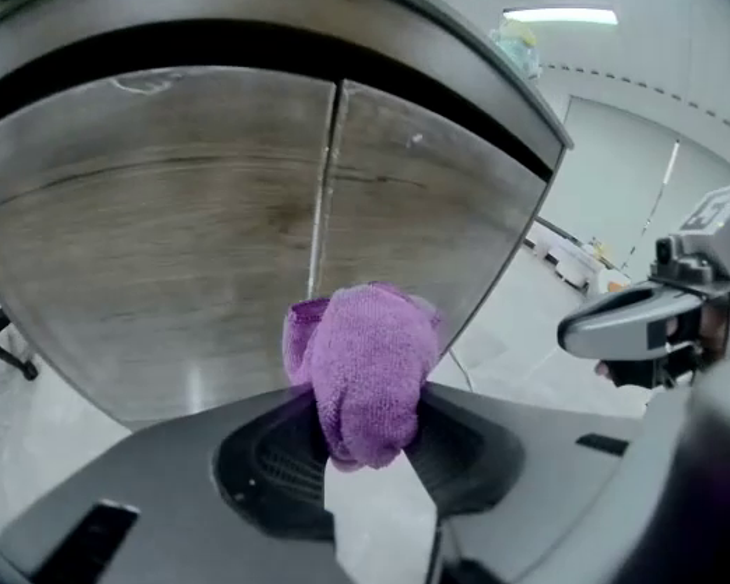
From the camera, how far is point (245, 101) in centimeters? Just the number. Answer: 9.2
Given the cabinet doors seen at (172, 224) and point (196, 130), return the one farther from the camera. Answer: cabinet doors seen at (172, 224)
How far off is point (400, 242) from whoever took this picture in centimeters? Just the number. Answer: 22.8
